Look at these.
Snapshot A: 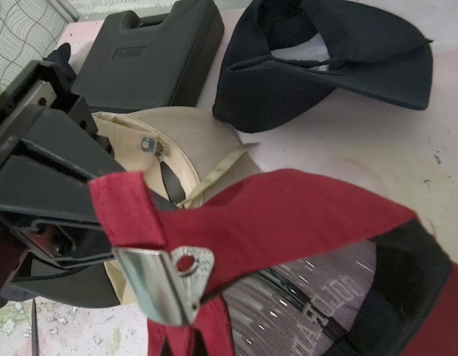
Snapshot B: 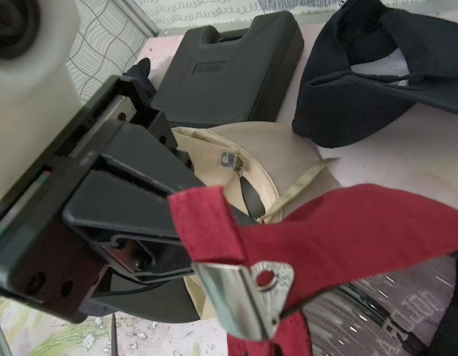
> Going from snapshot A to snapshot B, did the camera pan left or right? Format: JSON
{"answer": "left"}
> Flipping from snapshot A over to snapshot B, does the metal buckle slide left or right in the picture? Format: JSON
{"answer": "right"}
